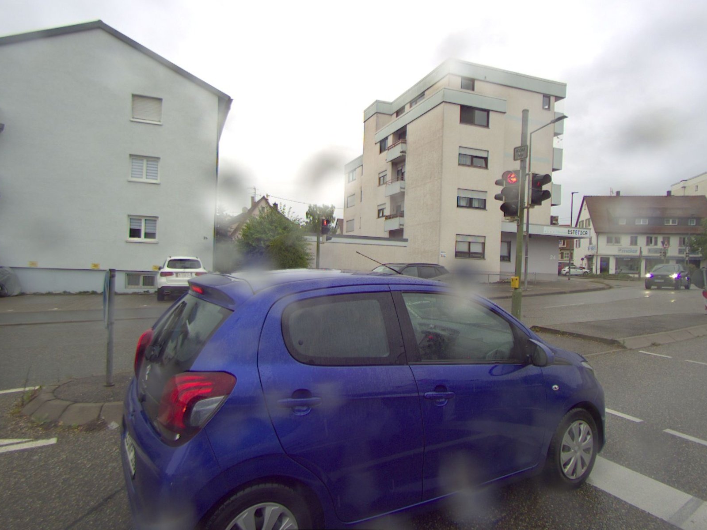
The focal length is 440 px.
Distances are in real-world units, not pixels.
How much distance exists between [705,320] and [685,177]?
81.9 meters

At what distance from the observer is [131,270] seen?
1932 centimetres

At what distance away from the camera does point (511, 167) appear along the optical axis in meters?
8.07

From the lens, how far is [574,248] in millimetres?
78123

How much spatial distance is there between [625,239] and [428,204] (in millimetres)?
53301

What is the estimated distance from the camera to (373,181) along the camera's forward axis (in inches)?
1545

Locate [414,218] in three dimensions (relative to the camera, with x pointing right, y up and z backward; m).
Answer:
(4.46, 3.28, -32.50)

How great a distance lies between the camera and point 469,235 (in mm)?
30678

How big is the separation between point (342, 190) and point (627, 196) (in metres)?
50.7

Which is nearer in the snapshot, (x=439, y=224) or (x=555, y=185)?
(x=439, y=224)

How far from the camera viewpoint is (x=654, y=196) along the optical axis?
72.6 m

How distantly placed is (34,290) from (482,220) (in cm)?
2633

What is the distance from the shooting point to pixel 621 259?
247 ft

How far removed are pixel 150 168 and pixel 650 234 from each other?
2890 inches

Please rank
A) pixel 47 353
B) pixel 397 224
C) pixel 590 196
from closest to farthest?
pixel 47 353 → pixel 397 224 → pixel 590 196

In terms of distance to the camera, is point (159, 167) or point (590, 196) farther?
point (590, 196)

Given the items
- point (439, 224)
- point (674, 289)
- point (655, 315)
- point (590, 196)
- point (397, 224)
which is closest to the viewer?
point (655, 315)

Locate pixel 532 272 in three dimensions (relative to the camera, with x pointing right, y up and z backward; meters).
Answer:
(14.02, -0.56, -34.93)

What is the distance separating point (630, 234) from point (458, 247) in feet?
172

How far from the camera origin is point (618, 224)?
2745 inches

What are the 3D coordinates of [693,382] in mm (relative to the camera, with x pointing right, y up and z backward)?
(9781, -3249, -13006)

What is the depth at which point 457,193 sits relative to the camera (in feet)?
100

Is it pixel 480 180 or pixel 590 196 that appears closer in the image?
pixel 480 180
